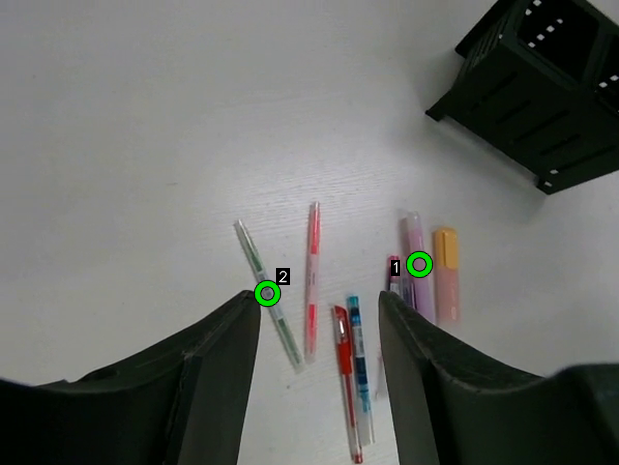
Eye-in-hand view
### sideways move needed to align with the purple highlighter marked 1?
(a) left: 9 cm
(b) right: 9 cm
b

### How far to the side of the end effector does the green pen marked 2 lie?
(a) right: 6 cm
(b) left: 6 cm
b

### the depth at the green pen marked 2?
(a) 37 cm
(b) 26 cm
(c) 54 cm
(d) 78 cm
a

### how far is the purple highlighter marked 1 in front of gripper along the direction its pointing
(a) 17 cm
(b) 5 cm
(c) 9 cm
a

